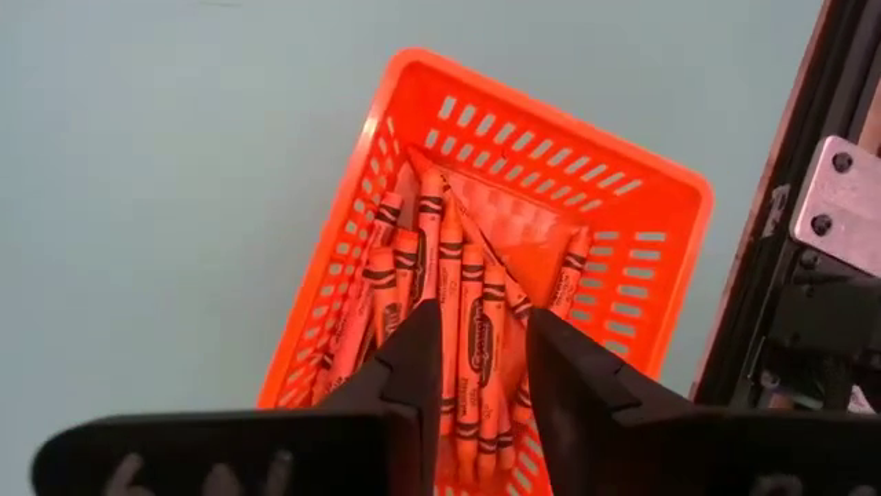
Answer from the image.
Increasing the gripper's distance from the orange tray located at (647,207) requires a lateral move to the left.
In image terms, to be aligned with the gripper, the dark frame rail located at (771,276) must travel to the left.
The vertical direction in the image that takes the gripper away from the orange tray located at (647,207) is down.
